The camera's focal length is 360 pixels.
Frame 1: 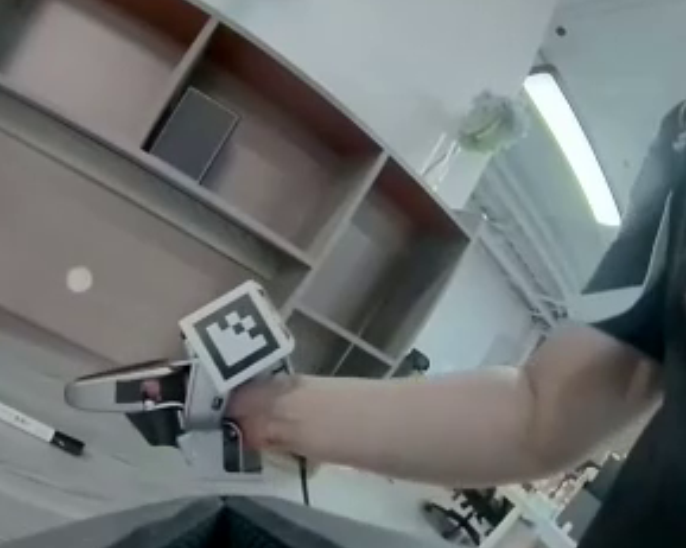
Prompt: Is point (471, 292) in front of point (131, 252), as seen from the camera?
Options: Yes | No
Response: No

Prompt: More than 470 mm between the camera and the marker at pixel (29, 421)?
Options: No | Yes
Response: No

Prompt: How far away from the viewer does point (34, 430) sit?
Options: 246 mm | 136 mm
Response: 246 mm

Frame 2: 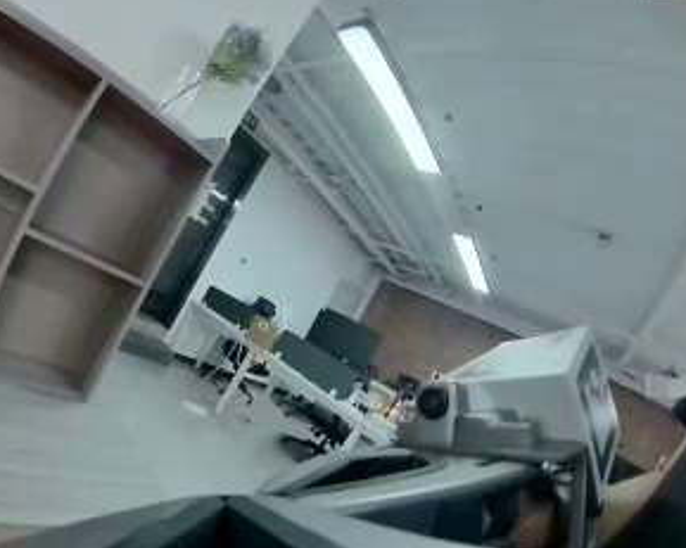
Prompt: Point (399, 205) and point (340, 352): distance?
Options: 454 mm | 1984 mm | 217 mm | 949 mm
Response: 1984 mm

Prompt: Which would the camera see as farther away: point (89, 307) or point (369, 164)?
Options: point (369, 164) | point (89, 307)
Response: point (369, 164)

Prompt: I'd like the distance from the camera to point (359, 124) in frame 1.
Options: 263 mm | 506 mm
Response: 506 mm

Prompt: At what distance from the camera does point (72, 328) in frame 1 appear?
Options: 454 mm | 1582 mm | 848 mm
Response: 454 mm

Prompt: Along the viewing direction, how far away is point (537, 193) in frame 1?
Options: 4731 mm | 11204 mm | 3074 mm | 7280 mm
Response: 3074 mm

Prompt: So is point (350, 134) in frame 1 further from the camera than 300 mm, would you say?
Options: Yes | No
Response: Yes

